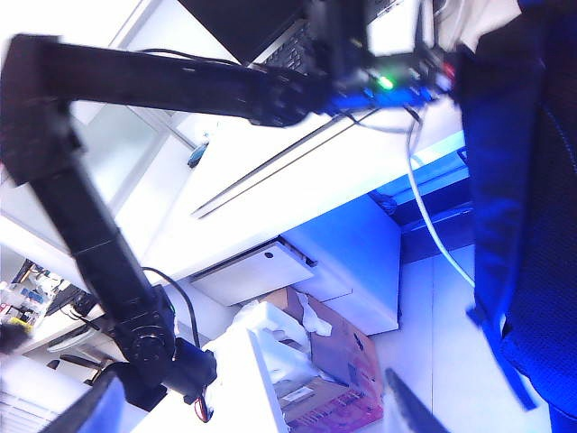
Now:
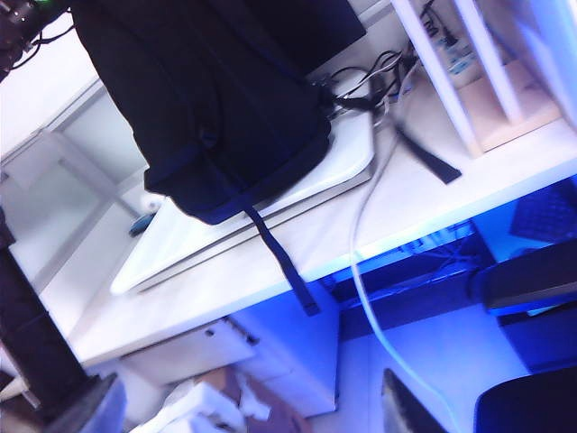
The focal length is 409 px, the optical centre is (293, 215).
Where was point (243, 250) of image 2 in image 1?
[297, 168]
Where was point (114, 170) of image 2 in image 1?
hidden
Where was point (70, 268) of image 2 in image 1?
[136, 198]
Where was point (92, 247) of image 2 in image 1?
[154, 179]
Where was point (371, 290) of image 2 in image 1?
[433, 213]
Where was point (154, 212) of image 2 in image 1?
[207, 142]
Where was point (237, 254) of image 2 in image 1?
[291, 173]
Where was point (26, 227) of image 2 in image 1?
[92, 161]
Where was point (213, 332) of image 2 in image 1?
[272, 254]
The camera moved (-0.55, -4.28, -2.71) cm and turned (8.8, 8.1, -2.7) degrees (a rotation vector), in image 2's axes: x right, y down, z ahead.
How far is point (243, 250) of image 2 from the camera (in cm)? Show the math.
Same point in image 1: (297, 168)
Lens distortion: small
Without the rotation = (297, 168) rotated by (-8.8, -8.1, 2.7) degrees = (240, 230)
Parallax in y = 230 - 250 = -20 px
Pixels from centre = 230 - 215 = 15 px
Depth = (focal length * move down - pixels from centre * move ahead) / parallax = (409 * (-4.28) - 15 * (-2.71)) / (-20) = (-1750.52 - (-40.65)) / (-20) = -1709.87 / (-20) = 85.5 cm
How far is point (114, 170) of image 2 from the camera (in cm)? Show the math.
Same point in image 1: hidden, so can't triangulate
Depth by eye ≈ 139.4 cm
